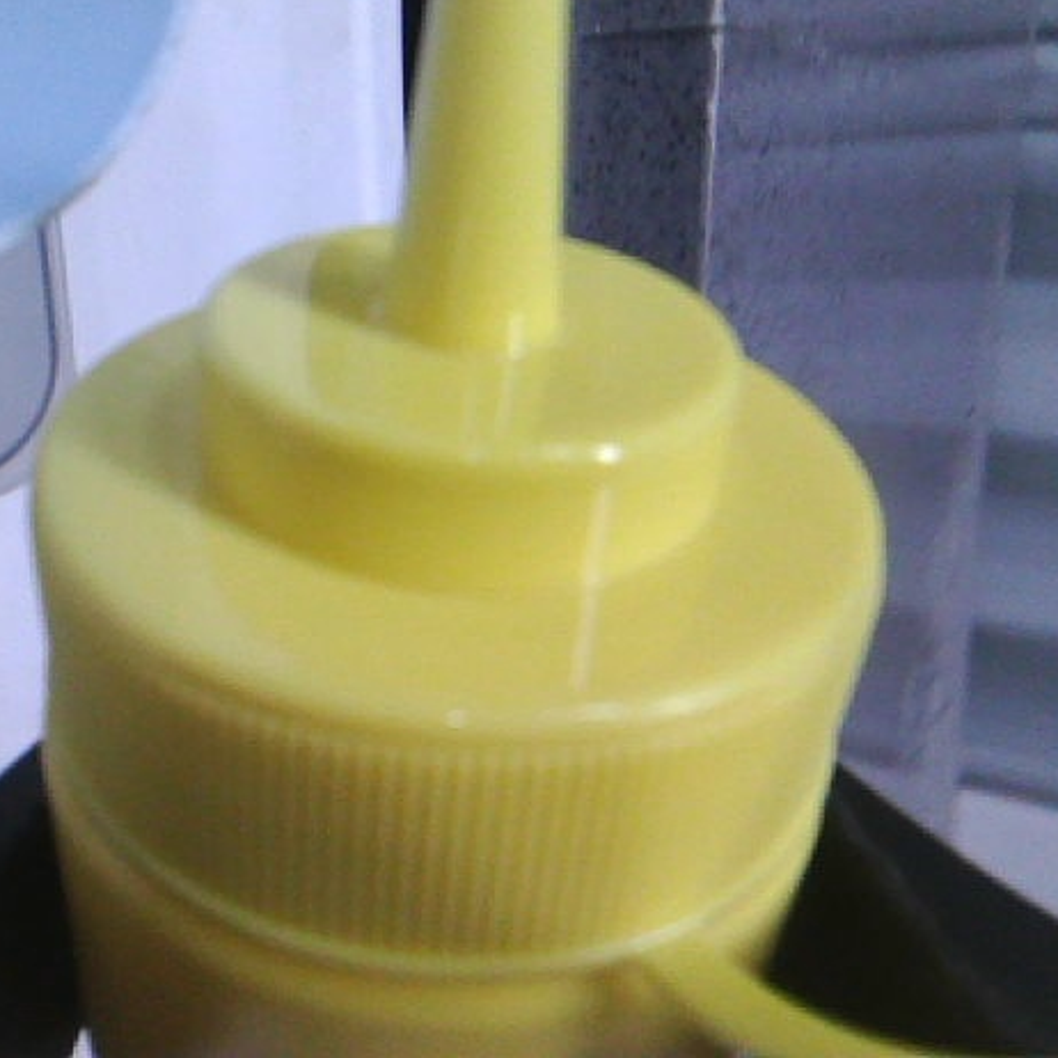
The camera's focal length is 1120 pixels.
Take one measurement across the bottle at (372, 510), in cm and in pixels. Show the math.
Real span: about 5.8 cm
Edges: (37, 515), (875, 503)
Span in pixels = sqrt((875 - 37)^2 + (515 - 503)^2) = 838 px
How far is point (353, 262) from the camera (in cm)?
8.8
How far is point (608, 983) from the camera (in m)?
0.071
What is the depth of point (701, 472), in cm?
7.6
